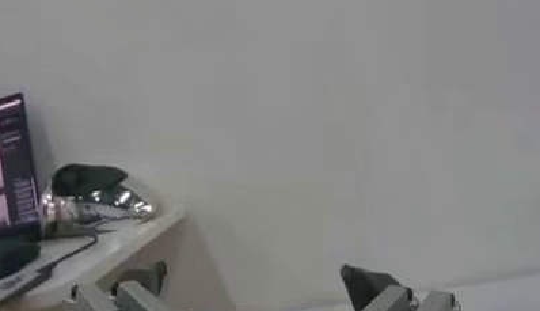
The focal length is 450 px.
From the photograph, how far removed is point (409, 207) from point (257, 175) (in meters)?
0.237

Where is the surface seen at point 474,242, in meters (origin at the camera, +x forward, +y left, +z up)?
(0.670, -0.296, -0.127)

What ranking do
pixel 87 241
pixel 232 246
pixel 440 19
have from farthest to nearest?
pixel 232 246 > pixel 440 19 > pixel 87 241

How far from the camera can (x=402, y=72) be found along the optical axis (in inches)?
26.62

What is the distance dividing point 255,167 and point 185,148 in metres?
0.126

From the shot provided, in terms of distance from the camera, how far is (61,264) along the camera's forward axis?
497 millimetres

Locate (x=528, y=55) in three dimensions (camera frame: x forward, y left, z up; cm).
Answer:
(64.4, -35.4, 13.7)

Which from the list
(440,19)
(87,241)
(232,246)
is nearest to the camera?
(87,241)

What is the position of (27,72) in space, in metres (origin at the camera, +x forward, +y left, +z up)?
(0.806, 0.454, 0.155)

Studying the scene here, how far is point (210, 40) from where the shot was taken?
0.730 m

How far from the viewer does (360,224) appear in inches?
27.55

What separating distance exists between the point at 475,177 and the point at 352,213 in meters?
0.182

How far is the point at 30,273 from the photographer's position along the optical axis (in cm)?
44.0

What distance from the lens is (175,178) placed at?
0.756 metres

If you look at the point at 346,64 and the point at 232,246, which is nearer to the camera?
the point at 346,64

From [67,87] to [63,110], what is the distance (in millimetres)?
43

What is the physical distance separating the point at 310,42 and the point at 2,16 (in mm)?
584

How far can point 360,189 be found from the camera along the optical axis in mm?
697

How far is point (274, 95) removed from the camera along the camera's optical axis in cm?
71.5

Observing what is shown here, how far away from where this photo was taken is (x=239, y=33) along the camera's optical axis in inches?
28.34

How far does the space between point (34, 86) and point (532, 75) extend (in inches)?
32.09

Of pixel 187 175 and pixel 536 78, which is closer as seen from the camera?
pixel 536 78

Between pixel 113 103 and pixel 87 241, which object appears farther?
pixel 113 103
